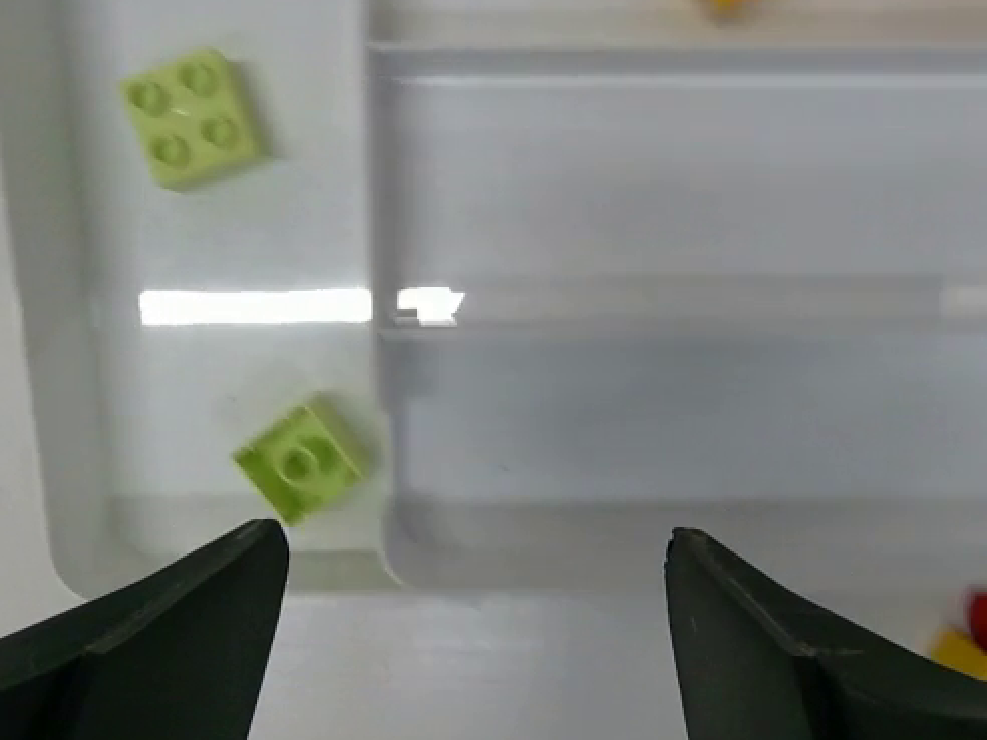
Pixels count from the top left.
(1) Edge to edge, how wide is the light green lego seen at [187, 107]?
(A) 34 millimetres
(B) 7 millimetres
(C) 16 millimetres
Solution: A
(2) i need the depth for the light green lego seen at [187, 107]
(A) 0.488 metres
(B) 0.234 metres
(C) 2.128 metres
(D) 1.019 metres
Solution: B
